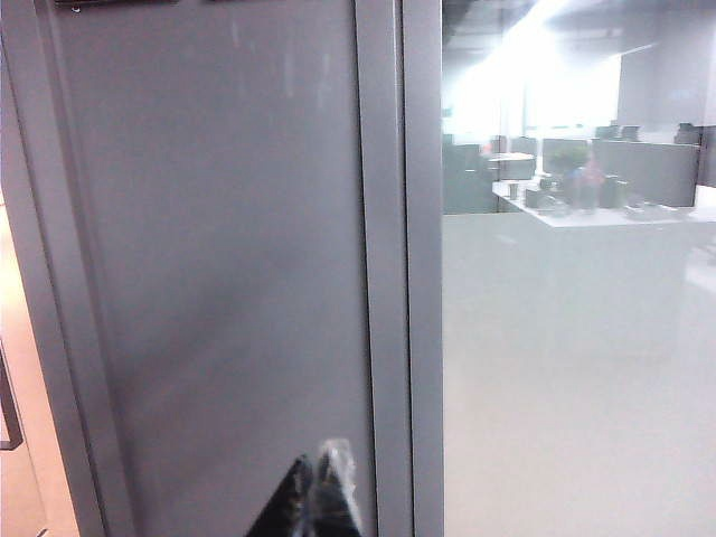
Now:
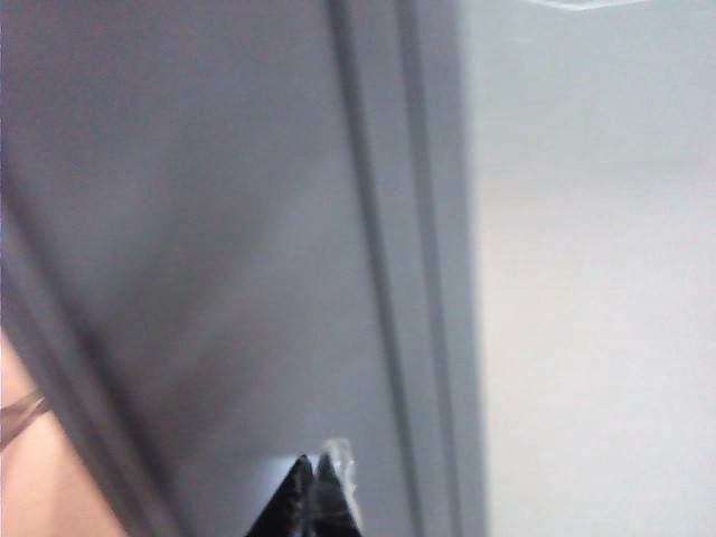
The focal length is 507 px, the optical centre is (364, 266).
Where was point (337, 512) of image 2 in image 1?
on the gripper
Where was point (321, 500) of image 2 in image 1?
on the gripper
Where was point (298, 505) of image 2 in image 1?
on the gripper
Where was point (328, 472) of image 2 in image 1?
on the gripper
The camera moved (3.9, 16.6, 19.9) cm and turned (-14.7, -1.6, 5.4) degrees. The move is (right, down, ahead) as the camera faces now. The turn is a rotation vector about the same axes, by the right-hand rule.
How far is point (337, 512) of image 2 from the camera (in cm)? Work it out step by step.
Same point in image 1: it moves with the camera, so can't triangulate
Depth by eye: about 7.8 cm
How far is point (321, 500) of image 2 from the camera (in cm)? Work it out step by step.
Same point in image 1: it moves with the camera, so can't triangulate
Depth by eye: about 8.1 cm
